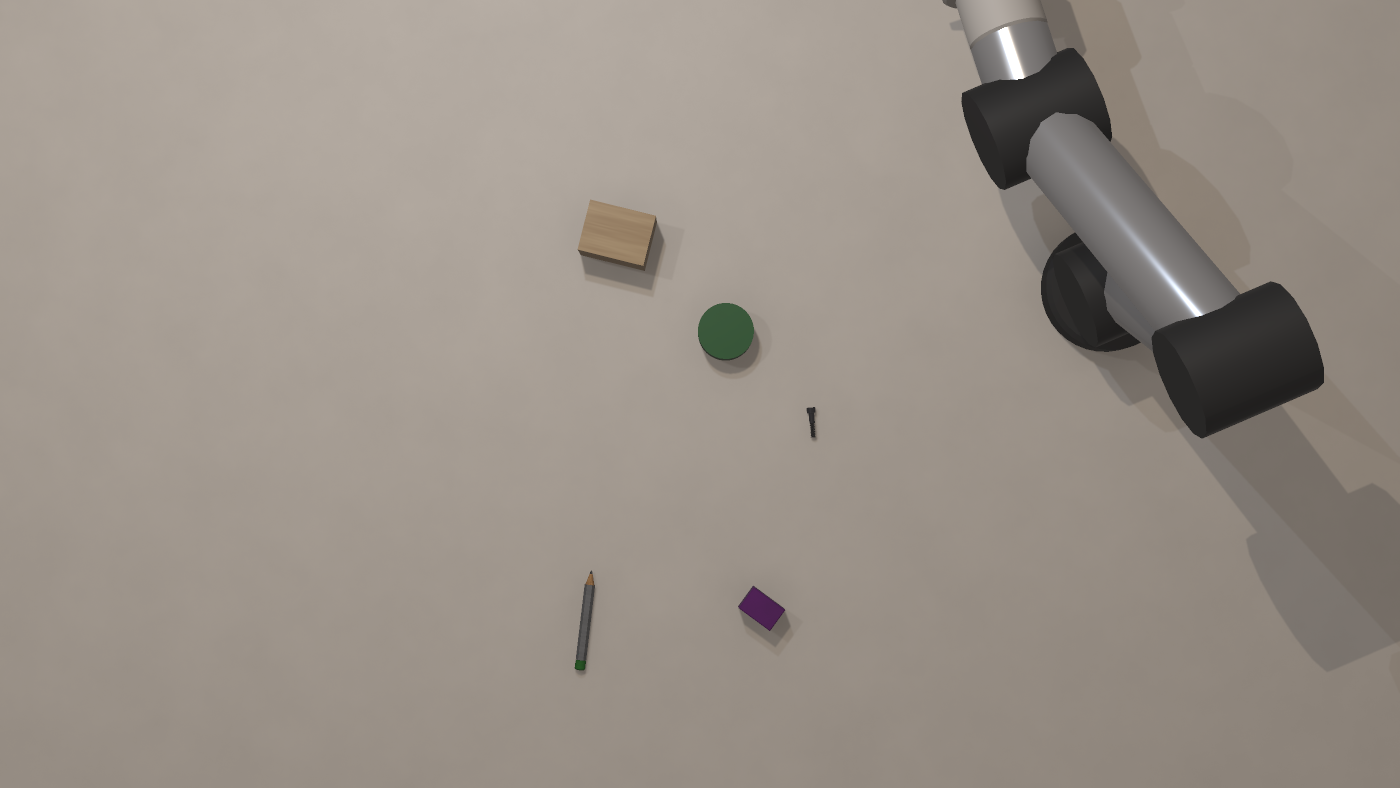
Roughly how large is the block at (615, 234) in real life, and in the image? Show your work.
Physical size ≈ 6.0 cm
Opposite edges: (583, 226), (651, 243)
Apparent size = √((651 - 583)² + (243 - 226)²) = 70 px
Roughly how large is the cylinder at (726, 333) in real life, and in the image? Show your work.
Physical size ≈ 4.9 cm
Opposite edges: (726, 303), (726, 360)
Apparent size = 360 - 303 = 57 px
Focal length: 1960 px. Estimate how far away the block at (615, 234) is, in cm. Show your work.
Distance from the camera = focal length · physical size / apparent size = 1960 · 6.0 / 70 = 168.0 cm
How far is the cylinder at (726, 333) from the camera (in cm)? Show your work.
Distance from the camera = focal length · physical size / apparent size = 1960 · 4.9 / 57 = 168.5 cm
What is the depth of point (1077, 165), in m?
1.495
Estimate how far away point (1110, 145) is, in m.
1.512
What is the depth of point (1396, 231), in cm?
172.2
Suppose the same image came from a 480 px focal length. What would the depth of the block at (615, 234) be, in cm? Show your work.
Distance from the camera = focal length · physical size / apparent size = 480 · 6.0 / 70 = 41.1 cm
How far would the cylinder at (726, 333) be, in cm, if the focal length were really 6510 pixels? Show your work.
Distance from the camera = focal length · physical size / apparent size = 6510 · 4.9 / 57 = 559.6 cm
